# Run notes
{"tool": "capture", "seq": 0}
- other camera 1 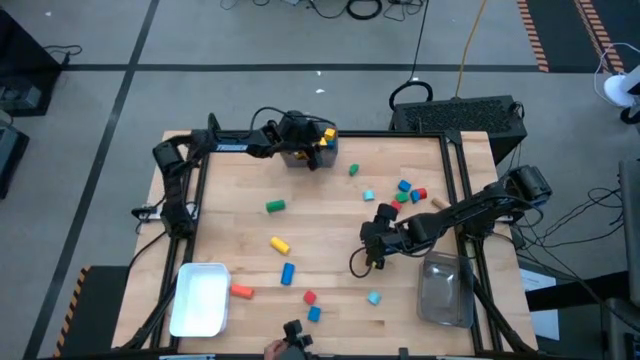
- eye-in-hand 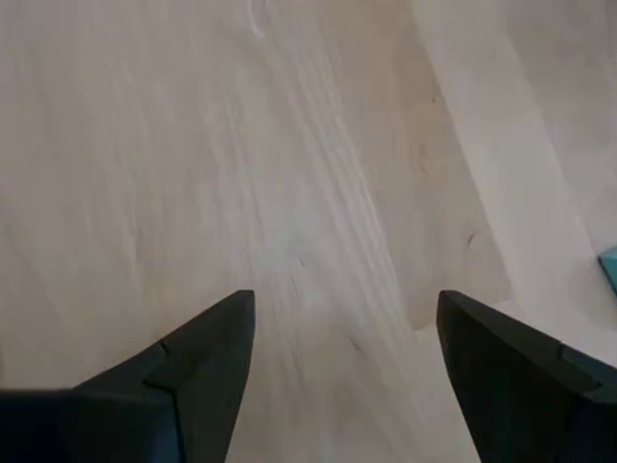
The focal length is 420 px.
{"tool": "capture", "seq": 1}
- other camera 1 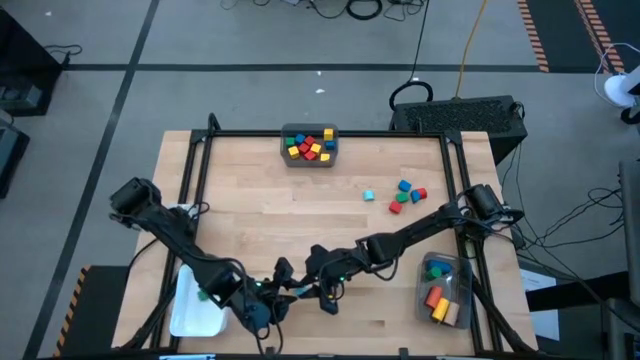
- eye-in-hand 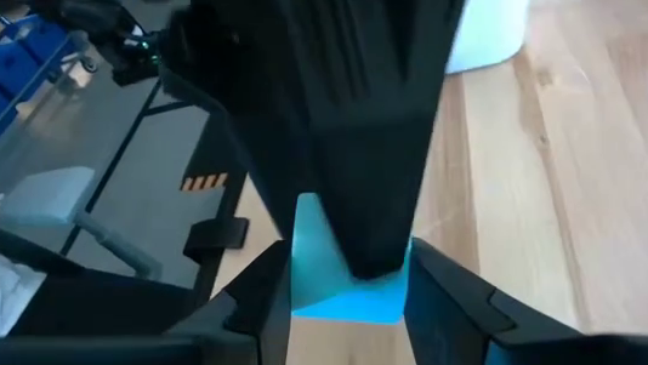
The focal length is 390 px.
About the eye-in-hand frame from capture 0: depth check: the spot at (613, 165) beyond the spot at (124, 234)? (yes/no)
Yes.

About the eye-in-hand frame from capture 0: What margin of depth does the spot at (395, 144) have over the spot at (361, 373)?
The spot at (395, 144) is farther by 2.5cm.

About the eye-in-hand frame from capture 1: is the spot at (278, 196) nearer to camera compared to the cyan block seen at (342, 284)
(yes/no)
No.

